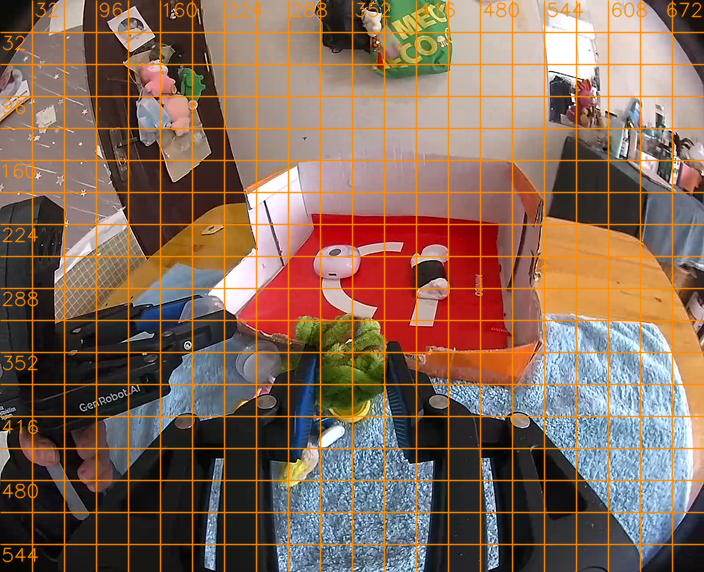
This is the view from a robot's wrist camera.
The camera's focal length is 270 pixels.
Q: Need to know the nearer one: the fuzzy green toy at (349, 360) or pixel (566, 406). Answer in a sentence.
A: Of the fuzzy green toy at (349, 360) and pixel (566, 406), the shallower in depth is the fuzzy green toy at (349, 360).
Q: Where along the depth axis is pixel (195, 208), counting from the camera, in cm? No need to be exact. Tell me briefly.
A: Along the camera's viewing axis, pixel (195, 208) is 130 cm out.
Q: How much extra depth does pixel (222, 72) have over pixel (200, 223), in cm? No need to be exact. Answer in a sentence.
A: Along the optical axis, pixel (222, 72) is offset behind pixel (200, 223) by 55 cm.
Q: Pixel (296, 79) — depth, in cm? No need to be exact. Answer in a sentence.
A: The distance from the camera to pixel (296, 79) comes out to 108 cm.
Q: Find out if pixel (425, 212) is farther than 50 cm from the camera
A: No.
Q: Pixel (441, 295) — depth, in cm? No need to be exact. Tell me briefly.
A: From the lens, pixel (441, 295) is about 24 cm away.
